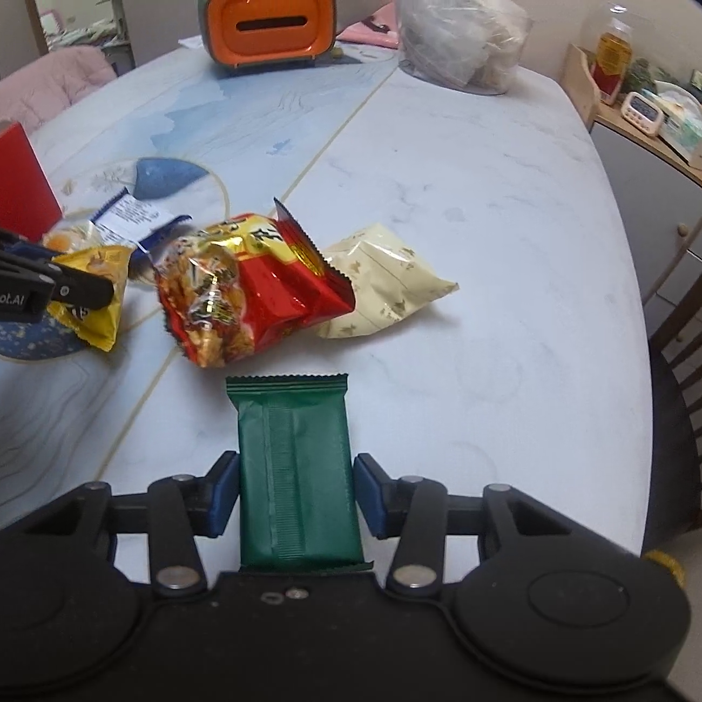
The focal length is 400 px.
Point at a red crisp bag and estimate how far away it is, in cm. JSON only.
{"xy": [239, 283], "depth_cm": 18.7}
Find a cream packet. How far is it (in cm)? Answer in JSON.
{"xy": [392, 281], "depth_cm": 21.1}
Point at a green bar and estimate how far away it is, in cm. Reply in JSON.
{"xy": [299, 518], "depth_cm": 12.8}
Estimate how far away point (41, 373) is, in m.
0.222
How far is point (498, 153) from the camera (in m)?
0.345
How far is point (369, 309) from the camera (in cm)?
21.7
